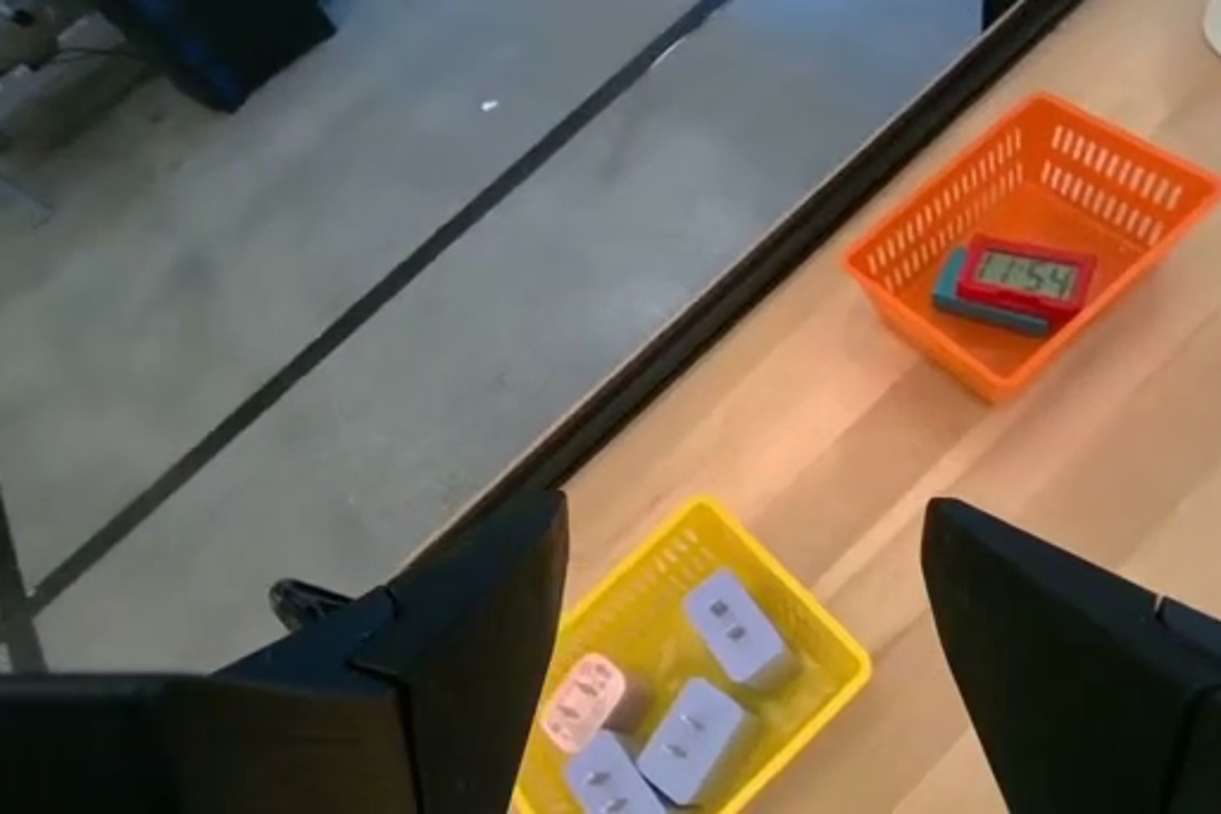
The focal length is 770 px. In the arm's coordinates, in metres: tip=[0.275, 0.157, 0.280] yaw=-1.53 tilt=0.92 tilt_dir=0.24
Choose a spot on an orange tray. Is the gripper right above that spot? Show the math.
Orange tray: pixel (1034, 232)
Spot straight below the gripper: (856, 753)
Gap right in the image ≈ 0.136 m
Gap up in the image ≈ 0.270 m
Image right, in the arm's axes = (cos(yaw), sin(yaw)) = (cos(-1.53), sin(-1.53)) = (0.041, -0.999)
Image up, in the arm's axes = (-sin(yaw), cos(yaw)) = (0.999, 0.041)
Move = gap right × image right + gap up × image up = 0.136 × (0.041, -0.999) + 0.270 × (0.999, 0.041) = (0.275, -0.125) m
Target = tip + move = (0.275, 0.157) + (0.275, -0.125) = (0.550, 0.032) m
Length of the move = √(0.275² + (-0.125)²) = 0.302 m
Lined up (within 0.02 m)? 0.302 ≥ 0.02, so no
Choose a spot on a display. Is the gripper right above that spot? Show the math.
Display: pixel (1015, 279)
Spot straight below the gripper: (856, 753)
Gap right in the image ≈ 0.111 m
Gap up in the image ≈ 0.218 m
Image right, in the arm's axes = (cos(yaw), sin(yaw)) = (cos(-1.53), sin(-1.53)) = (0.041, -0.999)
Image up, in the arm's axes = (-sin(yaw), cos(yaw)) = (0.999, 0.041)
Move = gap right × image right + gap up × image up = 0.111 × (0.041, -0.999) + 0.218 × (0.999, 0.041) = (0.222, -0.102) m
Target = tip + move = (0.275, 0.157) + (0.222, -0.102) = (0.497, 0.055) m
Length of the move = √(0.222² + (-0.102)²) = 0.244 m
Lined up (within 0.02 m)? 0.244 ≥ 0.02, so no
